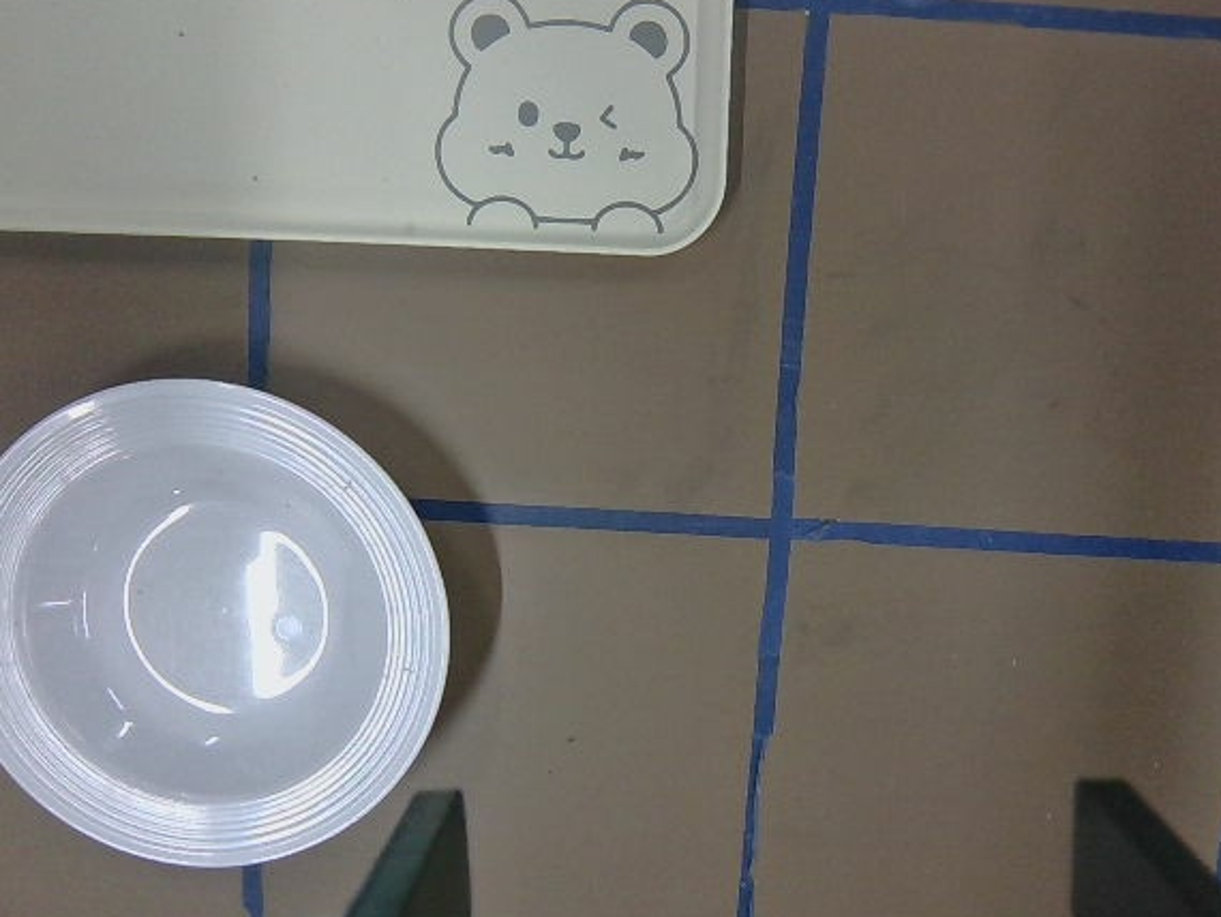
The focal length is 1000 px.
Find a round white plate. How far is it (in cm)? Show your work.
Pixel: (225, 603)
Endpoints: (224, 384), (224, 864)
Apparent span = 864 - 384 = 480 px
Physical span ~ 22.5 cm
Depth = focal length * physical span / apparent span = 1000 * 22.5 / 480 = 46.9 cm
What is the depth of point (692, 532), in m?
0.473
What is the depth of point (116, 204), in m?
0.446
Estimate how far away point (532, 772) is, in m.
0.488
